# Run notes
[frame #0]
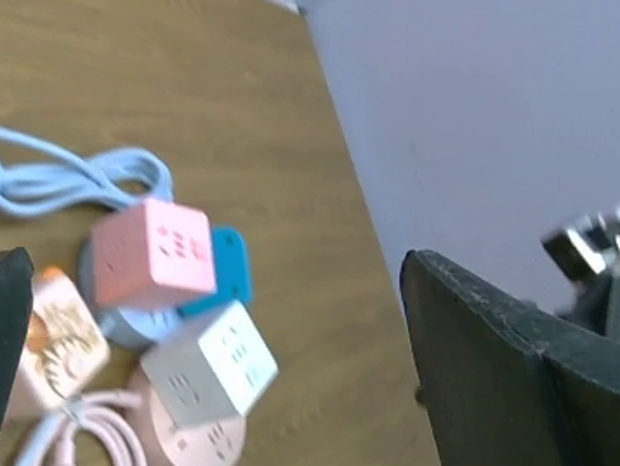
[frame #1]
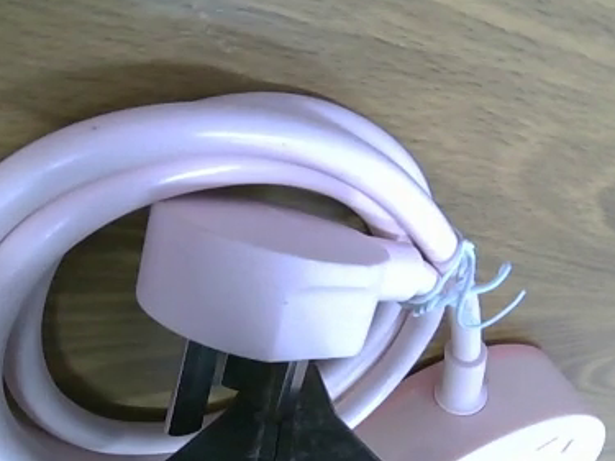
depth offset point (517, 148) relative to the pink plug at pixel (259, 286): 47 mm
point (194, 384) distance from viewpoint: 109 mm
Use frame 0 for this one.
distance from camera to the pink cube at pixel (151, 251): 429 mm
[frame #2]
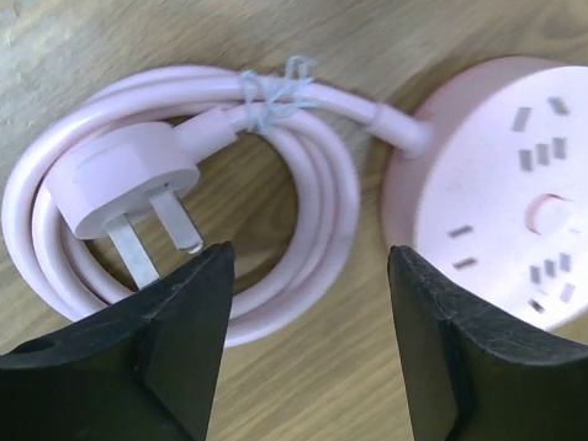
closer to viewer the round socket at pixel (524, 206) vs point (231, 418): the round socket at pixel (524, 206)
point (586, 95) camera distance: 145 mm
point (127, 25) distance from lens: 138 mm
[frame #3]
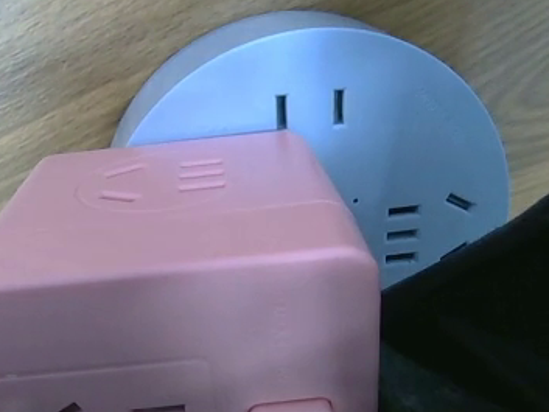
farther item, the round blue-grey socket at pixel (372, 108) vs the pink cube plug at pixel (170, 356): the round blue-grey socket
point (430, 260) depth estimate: 166 mm
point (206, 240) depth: 87 mm
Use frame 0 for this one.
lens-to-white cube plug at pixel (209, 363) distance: 442 mm
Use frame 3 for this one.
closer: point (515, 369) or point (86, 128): point (515, 369)
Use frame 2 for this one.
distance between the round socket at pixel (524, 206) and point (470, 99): 42 mm
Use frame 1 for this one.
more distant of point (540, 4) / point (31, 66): point (540, 4)
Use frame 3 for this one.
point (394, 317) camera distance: 142 mm
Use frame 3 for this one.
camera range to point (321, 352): 86 mm
